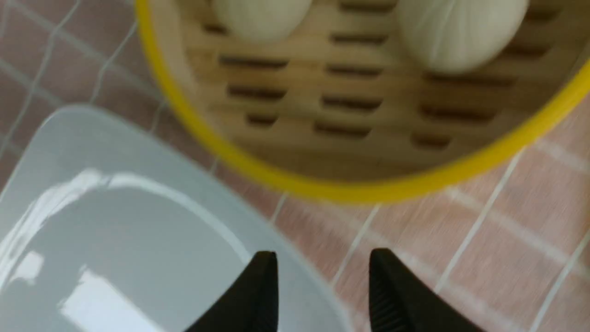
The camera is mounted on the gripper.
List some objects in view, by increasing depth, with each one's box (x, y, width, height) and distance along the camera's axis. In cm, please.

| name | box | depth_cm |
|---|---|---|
| white egg | [395, 0, 134, 75] | 19.9 |
| yellow rimmed basket | [136, 0, 454, 203] | 22.5 |
| white plastic tray | [0, 105, 351, 227] | 28.0 |

